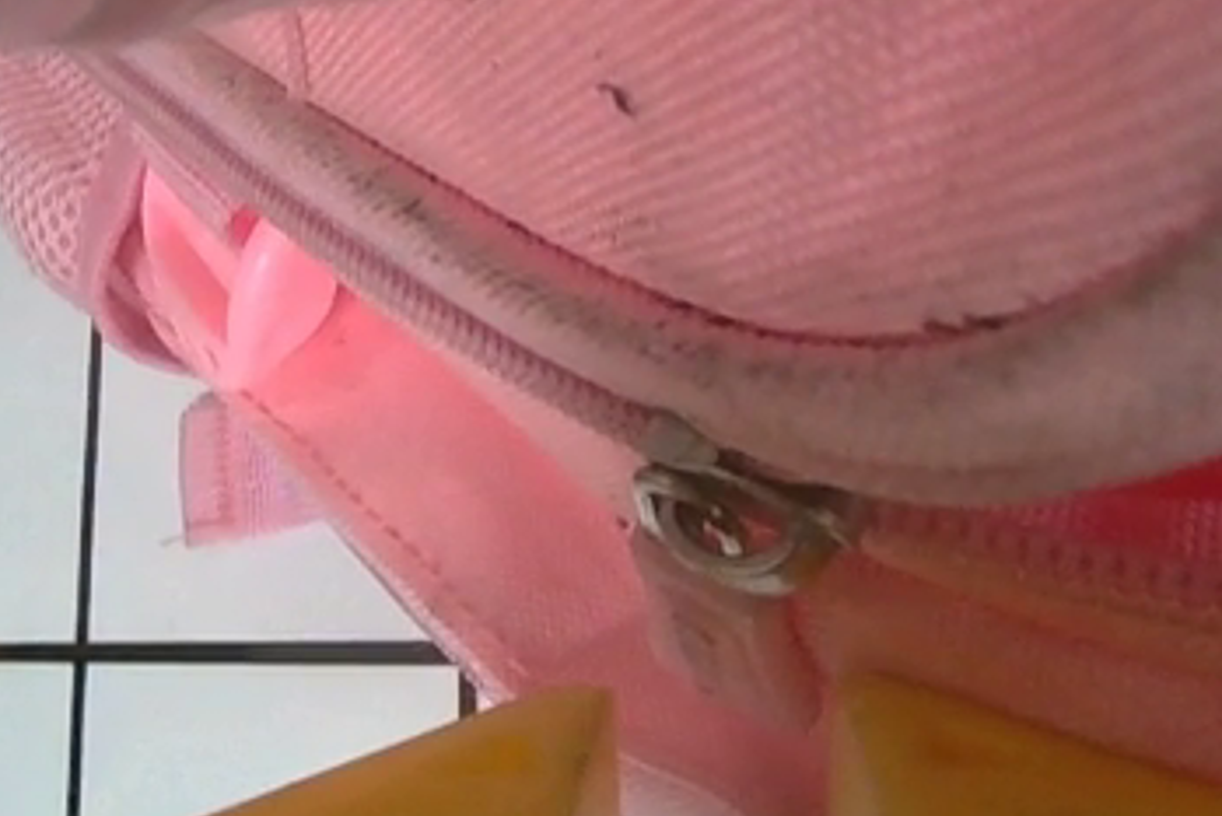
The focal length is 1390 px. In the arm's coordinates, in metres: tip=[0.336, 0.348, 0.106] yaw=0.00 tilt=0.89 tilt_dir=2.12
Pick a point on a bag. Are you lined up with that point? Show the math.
Bag: at (978, 92)
Spot straight below the gripper: (760, 750)
Offset right in the image ≈ 0.033 m
Offset up in the image ≈ 0.031 m
Image right, in the arm's axes = (cos(yaw), sin(yaw)) = (cos(0.00), sin(0.00)) = (1.000, 0.000)
Image up, in the arm's axes = (-sin(yaw), cos(yaw)) = (0.000, 1.000)
Move = offset right × image right + offset up × image up = 0.033 × (1.000, 0.000) + 0.031 × (0.000, 1.000) = (0.033, 0.031) m
Goal = tip + move = (0.336, 0.348) + (0.033, 0.031) = (0.369, 0.379) m
Length of the move = √(0.033² + 0.031²) = 0.045 m
Lined up (within 0.02 m)? 0.045 ≥ 0.02, so no
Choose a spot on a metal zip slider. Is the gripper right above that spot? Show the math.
Metal zip slider: at (733, 527)
Spot straight below the gripper: (760, 750)
Offset right in the image ≈ 0.009 m
Offset up in the image ≈ 0.014 m
Image right, in the arm's axes = (cos(yaw), sin(yaw)) = (cos(0.00), sin(0.00)) = (1.000, 0.000)
Image up, in the arm's axes = (-sin(yaw), cos(yaw)) = (0.000, 1.000)
Move = offset right × image right + offset up × image up = 0.009 × (1.000, 0.000) + 0.014 × (0.000, 1.000) = (0.009, 0.014) m
Goal = tip + move = (0.336, 0.348) + (0.009, 0.014) = (0.345, 0.362) m
Length of the move = √(0.009² + 0.014²) = 0.017 m
Lined up (within 0.02 m)? 0.017 < 0.02, so yes
